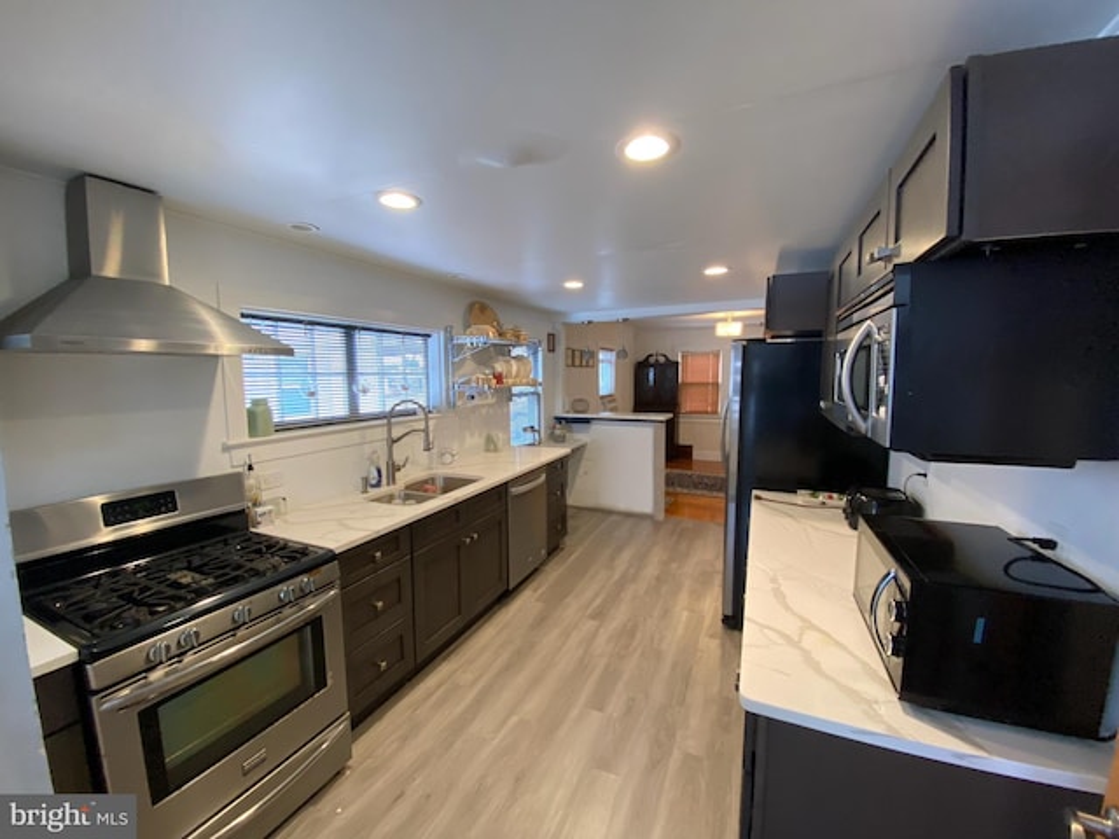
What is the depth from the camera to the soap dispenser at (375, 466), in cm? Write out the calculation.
Opposite edges: (374, 449), (375, 488)
Actual size across the view: about 23.4 cm
Size in the image = sqrt((375 - 374)^2 + (488 - 449)^2) = 39 px
Focal length: about 460 px
Distance from the camera = focal length * actual size / size in the image = 460 * 23.4 / 39 = 276.0 cm
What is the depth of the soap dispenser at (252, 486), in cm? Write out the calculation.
Opposite edges: (251, 455), (254, 526)
Actual size across the view: about 32.5 cm
Size in the image = sqrt((254 - 251)^2 + (526 - 455)^2) = 71 px
Distance from the camera = focal length * actual size / size in the image = 460 * 32.5 / 71 = 210.6 cm
